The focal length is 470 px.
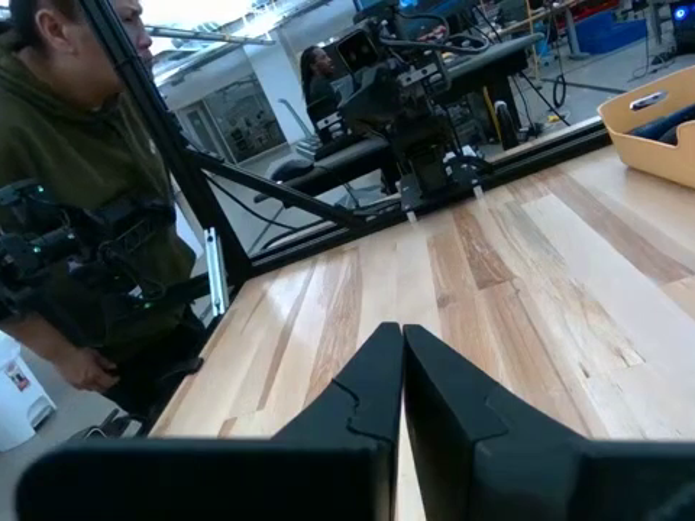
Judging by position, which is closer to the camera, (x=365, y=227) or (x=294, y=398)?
(x=294, y=398)

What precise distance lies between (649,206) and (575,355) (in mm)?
240

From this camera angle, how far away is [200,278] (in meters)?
0.85

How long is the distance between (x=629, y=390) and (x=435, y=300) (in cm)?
22.4

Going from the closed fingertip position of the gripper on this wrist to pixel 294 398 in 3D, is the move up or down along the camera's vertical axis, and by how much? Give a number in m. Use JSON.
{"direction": "down", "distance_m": 0.110}

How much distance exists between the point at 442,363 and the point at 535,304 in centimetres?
36.5

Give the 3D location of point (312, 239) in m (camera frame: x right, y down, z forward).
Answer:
(-0.062, -0.037, 0.830)

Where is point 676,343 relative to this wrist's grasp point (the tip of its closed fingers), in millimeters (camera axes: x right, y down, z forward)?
(208, 36, 200)

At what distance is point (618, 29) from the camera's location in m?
5.26

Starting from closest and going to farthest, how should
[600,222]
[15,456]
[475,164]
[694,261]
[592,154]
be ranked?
[694,261] < [600,222] < [592,154] < [475,164] < [15,456]

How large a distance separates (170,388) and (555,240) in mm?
488

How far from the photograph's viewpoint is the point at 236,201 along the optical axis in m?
0.80

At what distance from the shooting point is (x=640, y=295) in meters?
0.36

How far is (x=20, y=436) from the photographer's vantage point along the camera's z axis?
2620mm

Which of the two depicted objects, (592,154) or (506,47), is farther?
(506,47)

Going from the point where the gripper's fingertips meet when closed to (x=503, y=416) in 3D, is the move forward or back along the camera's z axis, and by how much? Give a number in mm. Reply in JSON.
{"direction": "back", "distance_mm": 45}

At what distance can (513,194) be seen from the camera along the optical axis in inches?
26.44

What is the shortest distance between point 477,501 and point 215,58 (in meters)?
5.62

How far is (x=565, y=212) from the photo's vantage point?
548 mm

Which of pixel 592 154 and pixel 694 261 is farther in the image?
pixel 592 154

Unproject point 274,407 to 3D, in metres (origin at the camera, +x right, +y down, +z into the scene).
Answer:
(-0.068, 0.137, 0.441)

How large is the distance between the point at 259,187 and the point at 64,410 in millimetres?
2740

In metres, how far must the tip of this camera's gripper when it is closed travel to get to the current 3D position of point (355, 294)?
0.48

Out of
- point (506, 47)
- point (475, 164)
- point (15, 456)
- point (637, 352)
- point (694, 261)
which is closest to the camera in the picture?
point (637, 352)

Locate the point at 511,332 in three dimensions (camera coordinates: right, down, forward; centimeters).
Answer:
(13.9, 6.1, 39.5)

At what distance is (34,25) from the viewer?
709 mm

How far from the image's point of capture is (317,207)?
2.505 feet
